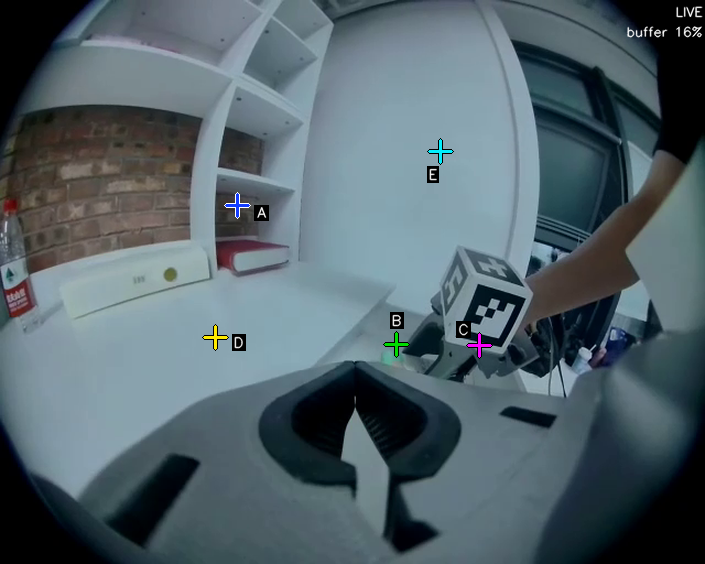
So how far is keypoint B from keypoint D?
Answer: 36.6 centimetres
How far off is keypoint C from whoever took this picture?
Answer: 12.4 centimetres
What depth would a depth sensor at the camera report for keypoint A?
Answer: 59.5 centimetres
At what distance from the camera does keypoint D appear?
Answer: 15.9 centimetres
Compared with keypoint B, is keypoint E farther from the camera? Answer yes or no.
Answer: Yes
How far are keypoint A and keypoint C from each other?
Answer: 86.1 centimetres
